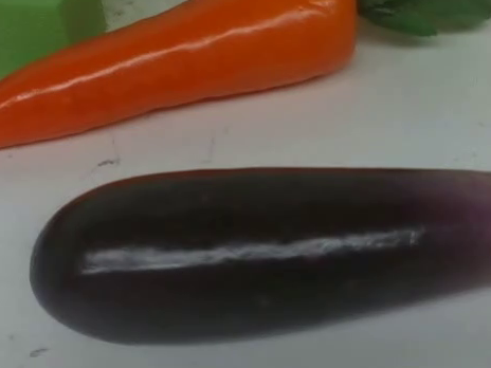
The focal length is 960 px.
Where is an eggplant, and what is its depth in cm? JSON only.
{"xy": [192, 256], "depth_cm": 23.5}
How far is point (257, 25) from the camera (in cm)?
30.6
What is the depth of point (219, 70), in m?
0.310
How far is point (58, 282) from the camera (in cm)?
24.0
